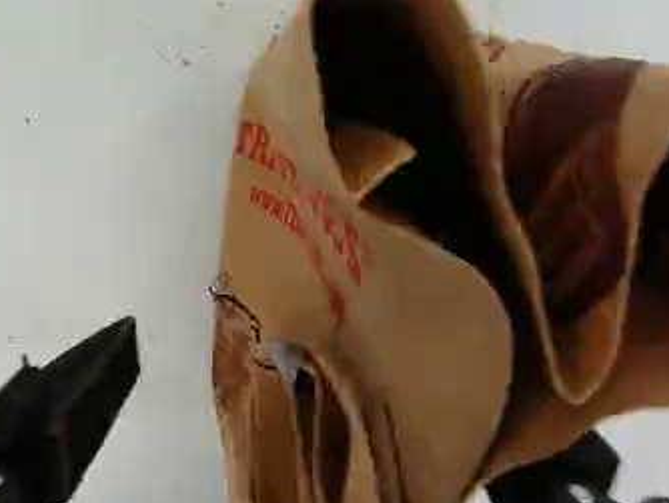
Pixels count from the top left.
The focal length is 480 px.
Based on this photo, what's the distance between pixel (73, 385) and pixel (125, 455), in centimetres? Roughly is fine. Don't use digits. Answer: thirty-seven centimetres
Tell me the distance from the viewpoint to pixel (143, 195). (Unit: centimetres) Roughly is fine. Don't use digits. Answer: thirty-five centimetres
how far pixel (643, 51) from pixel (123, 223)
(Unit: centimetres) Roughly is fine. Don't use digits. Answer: forty centimetres
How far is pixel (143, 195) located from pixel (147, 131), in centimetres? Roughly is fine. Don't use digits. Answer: five centimetres
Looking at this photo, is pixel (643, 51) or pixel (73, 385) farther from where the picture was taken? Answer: pixel (643, 51)
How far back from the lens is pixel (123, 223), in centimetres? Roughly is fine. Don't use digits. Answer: thirty-six centimetres
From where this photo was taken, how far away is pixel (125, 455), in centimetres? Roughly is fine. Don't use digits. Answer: forty-four centimetres
